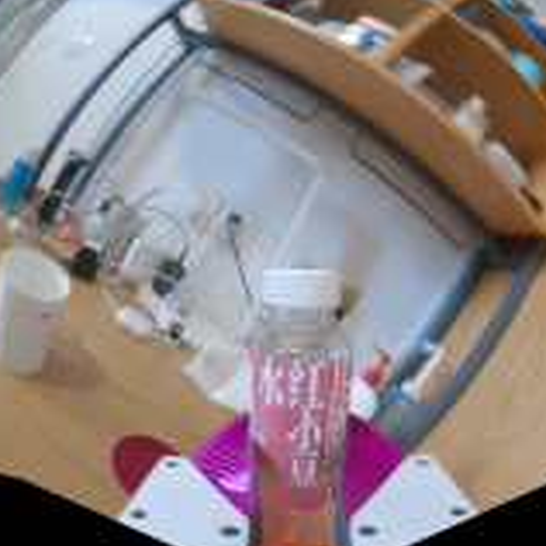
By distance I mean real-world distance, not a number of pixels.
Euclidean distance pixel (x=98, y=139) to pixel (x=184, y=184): 0.274 m.
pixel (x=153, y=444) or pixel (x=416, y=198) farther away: Pixel (x=416, y=198).
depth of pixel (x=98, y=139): 0.583 m.
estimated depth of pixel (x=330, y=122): 0.569 m.
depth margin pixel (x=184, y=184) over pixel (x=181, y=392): 0.248 m.
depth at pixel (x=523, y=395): 0.272 m.
